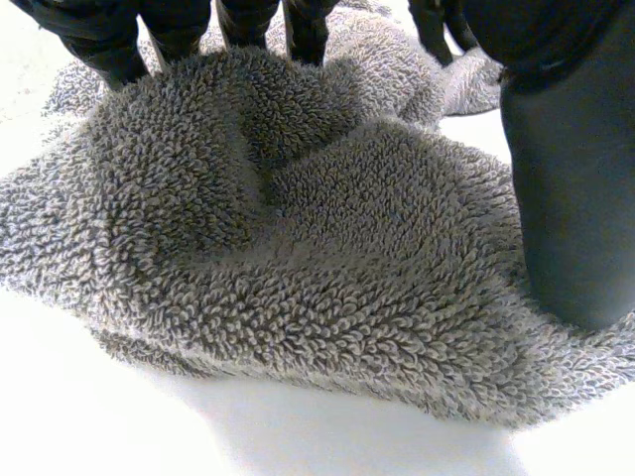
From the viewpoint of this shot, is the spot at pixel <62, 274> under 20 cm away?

yes

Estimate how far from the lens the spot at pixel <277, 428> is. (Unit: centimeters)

14.3 cm

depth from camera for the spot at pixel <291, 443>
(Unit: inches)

5.5 in

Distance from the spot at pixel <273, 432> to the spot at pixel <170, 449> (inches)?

1.5 in

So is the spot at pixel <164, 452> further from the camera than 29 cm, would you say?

no

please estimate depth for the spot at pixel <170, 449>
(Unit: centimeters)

13.9 cm

